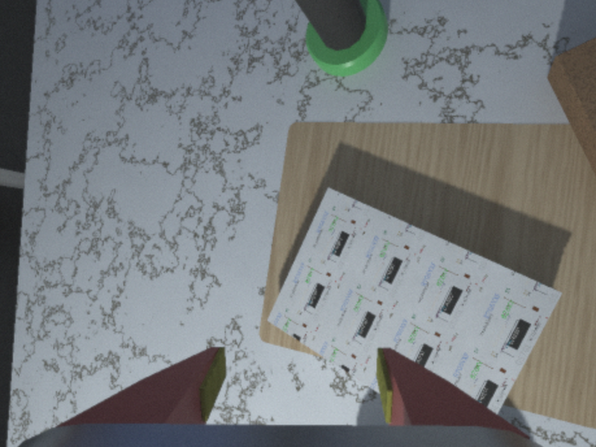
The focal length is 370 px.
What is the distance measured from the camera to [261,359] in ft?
1.408

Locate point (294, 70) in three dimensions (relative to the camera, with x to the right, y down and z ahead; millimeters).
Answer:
(-2, -180, 451)

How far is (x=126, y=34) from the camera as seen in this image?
58.2cm

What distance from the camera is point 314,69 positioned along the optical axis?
43.9cm

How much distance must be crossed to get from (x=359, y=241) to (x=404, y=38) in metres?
0.222

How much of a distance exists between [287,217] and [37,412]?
19.67 inches

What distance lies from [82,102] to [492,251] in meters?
0.618

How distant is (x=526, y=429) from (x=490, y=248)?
6.34 inches

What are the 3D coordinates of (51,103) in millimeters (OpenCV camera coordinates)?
(-395, -193, 642)

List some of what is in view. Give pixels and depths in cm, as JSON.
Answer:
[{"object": "book", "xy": [409, 302], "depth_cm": 33.7}]

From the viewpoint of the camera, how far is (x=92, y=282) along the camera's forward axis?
22.04 inches

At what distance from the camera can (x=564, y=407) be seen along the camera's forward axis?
0.299 meters

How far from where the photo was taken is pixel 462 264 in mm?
321

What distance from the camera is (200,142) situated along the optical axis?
1.643ft

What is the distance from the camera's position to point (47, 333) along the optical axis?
0.591m
